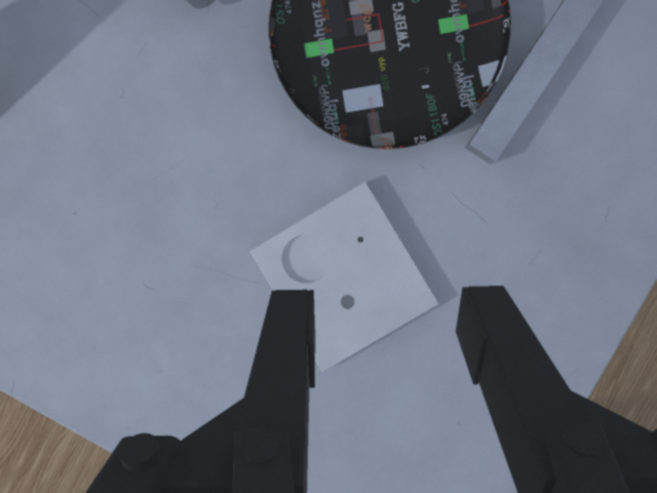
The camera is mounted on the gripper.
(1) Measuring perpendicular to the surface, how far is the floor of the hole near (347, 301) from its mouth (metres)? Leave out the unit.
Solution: 0.006
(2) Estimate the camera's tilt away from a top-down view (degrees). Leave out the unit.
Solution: 3
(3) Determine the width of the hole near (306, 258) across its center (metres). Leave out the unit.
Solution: 0.034
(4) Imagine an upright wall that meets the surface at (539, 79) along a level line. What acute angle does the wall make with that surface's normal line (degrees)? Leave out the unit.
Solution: 0
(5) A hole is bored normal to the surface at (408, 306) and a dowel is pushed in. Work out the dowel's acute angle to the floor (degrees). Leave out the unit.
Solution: 90
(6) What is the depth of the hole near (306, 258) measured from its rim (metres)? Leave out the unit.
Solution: 0.003
